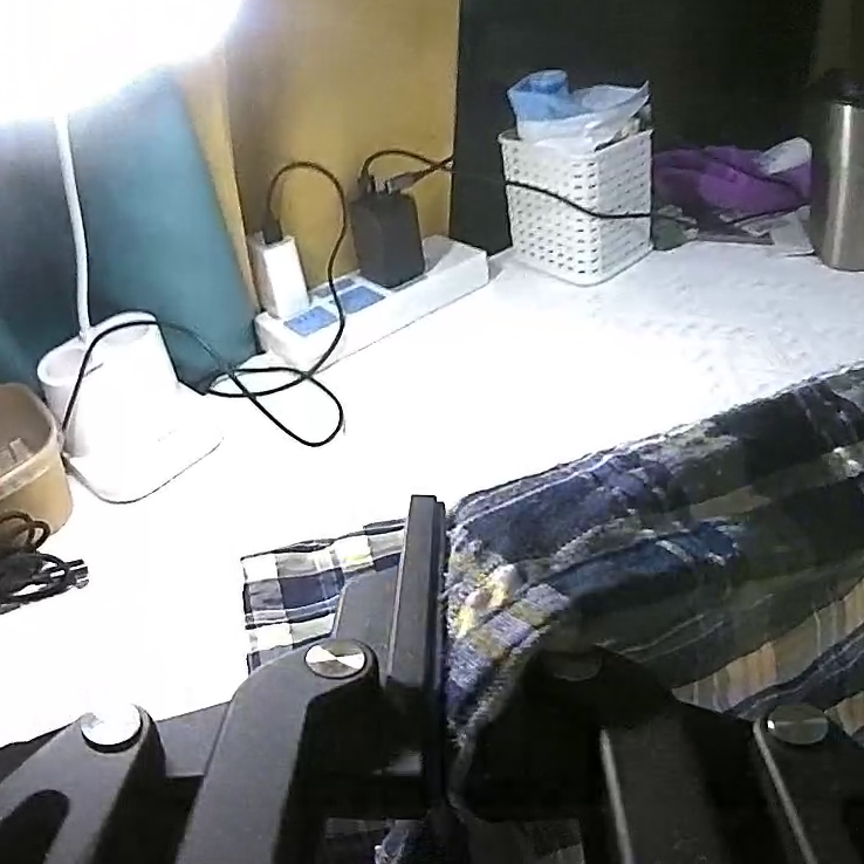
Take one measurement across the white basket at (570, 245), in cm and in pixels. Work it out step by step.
Real size ≈ 12.0 cm
Opposite edges: (509, 209), (650, 208)
Size in the image = √((650 − 509)² + (209 − 208)²) = 141 px
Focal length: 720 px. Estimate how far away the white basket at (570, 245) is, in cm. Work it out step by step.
Depth = focal length × real size ÷ size in the image = 720 × 12.0 ÷ 141 = 61.3 cm
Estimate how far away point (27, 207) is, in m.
0.373
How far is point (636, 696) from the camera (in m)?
0.074
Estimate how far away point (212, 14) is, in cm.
30.0
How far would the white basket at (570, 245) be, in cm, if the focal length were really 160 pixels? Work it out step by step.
Depth = focal length × real size ÷ size in the image = 160 × 12.0 ÷ 141 = 13.6 cm
